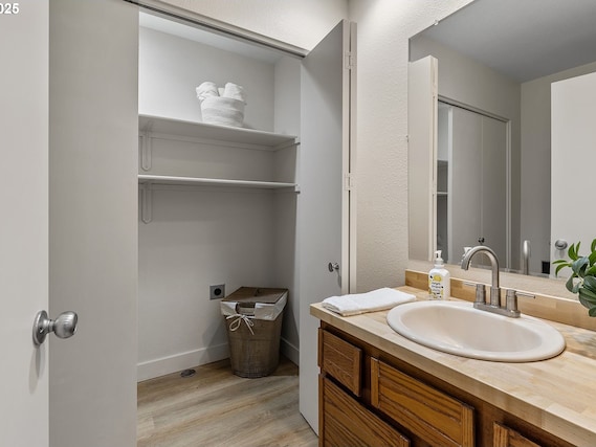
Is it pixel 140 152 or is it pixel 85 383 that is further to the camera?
pixel 140 152

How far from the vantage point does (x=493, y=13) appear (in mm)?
1176

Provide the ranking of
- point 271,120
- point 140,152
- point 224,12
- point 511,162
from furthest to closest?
point 271,120, point 140,152, point 224,12, point 511,162

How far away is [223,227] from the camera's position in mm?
2533

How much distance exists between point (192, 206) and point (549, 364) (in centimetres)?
225

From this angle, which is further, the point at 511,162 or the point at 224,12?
the point at 224,12

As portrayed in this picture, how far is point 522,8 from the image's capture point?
1.09m

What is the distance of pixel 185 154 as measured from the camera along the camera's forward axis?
2356 mm

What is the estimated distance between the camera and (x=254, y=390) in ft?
6.78

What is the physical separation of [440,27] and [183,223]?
2.01m

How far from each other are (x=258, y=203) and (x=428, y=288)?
1.73 meters

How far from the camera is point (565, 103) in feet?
3.25

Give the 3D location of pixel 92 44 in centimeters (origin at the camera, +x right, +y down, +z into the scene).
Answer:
(-82, -72, 126)

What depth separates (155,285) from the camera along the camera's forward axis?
2.28 metres

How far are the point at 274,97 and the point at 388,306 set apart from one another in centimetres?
220

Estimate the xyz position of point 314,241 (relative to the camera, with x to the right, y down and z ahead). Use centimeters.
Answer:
(9, 10, 164)

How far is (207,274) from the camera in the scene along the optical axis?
2.48 metres

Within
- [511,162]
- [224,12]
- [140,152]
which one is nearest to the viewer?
[511,162]

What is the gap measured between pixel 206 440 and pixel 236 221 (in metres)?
1.50

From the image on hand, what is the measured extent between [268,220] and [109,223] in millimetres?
1536

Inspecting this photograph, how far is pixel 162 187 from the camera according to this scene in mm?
2284

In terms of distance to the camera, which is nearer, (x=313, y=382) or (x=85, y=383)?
(x=85, y=383)

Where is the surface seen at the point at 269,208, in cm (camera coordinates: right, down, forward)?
(-25, -13, 275)
